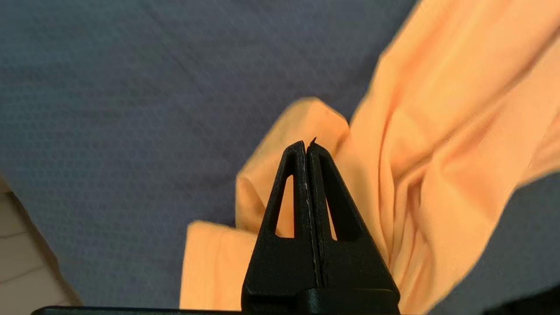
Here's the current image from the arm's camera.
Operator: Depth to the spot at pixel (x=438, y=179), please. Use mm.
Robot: 146 mm
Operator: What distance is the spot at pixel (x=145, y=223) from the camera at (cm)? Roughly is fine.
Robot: 19 cm
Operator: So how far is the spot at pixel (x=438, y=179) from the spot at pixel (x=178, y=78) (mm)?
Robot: 168 mm
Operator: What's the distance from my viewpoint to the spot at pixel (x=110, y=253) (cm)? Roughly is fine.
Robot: 20 cm
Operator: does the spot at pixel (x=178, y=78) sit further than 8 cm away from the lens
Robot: yes
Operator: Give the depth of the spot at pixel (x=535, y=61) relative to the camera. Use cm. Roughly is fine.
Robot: 15 cm
